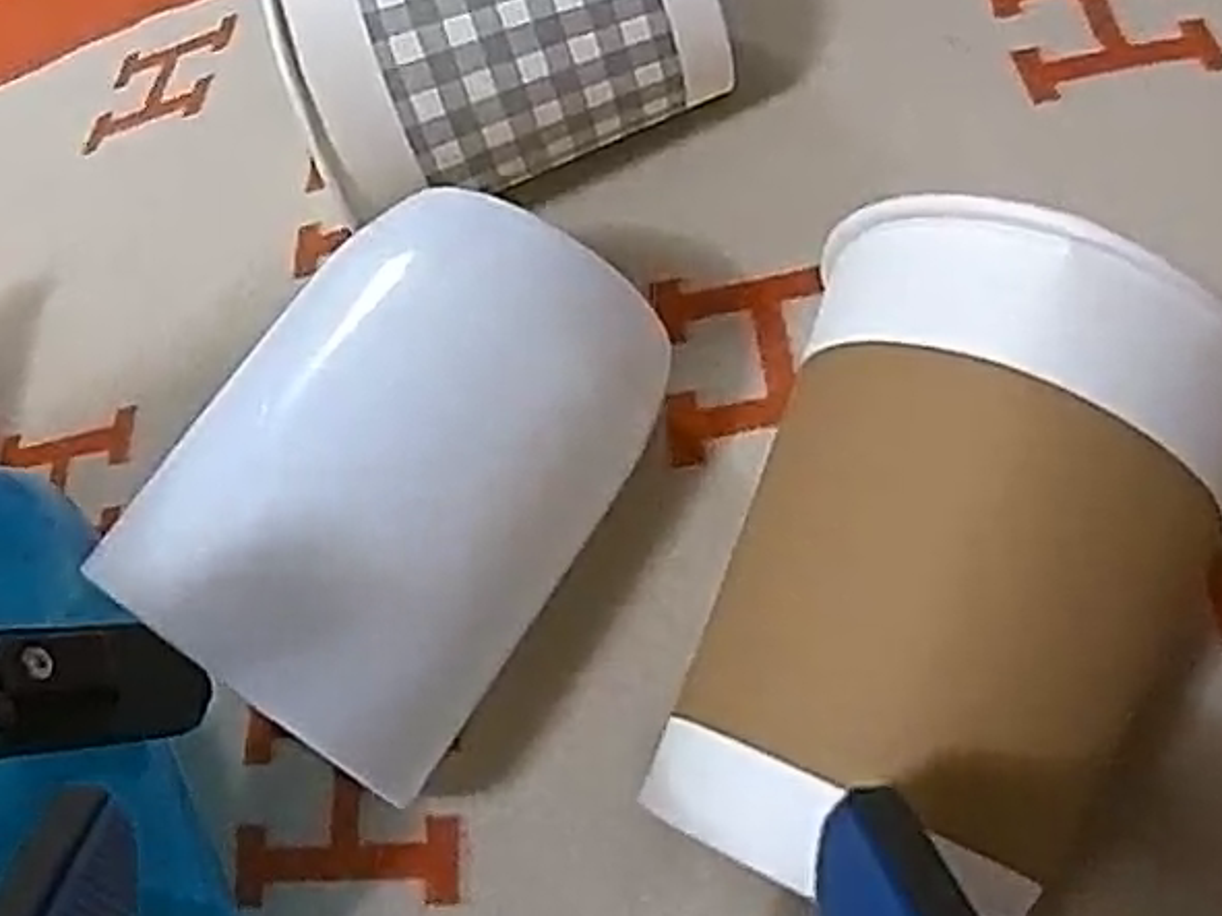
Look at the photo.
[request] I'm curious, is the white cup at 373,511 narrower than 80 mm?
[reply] Yes
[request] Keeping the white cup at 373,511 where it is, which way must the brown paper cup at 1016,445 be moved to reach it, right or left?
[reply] Left
